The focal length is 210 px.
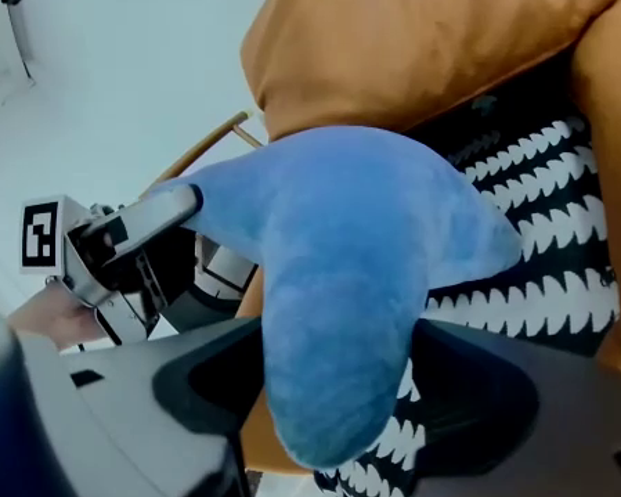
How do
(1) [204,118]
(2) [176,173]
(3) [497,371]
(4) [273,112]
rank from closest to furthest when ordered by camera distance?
(3) [497,371], (4) [273,112], (2) [176,173], (1) [204,118]

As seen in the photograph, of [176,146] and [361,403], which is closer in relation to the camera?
[361,403]

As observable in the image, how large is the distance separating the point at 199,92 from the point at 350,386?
811mm

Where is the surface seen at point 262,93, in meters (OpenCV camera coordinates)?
(-0.089, -0.259, 0.298)

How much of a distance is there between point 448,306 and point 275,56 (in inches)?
15.16

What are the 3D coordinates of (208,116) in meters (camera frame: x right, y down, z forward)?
(-0.373, -0.447, 0.623)

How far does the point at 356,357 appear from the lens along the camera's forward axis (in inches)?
2.79

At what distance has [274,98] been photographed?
28.3 centimetres

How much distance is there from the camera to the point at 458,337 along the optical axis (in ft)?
0.191

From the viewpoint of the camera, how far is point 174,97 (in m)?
0.583

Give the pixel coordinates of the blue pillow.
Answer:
(338,301)

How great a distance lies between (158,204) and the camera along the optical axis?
0.431 feet

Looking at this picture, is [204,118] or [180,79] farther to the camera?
[204,118]

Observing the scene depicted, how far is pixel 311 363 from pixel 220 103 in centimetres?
75.1

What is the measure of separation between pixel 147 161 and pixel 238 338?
136.4 cm

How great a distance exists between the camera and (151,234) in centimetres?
13.3

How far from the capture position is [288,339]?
75 mm

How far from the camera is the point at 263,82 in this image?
0.280m
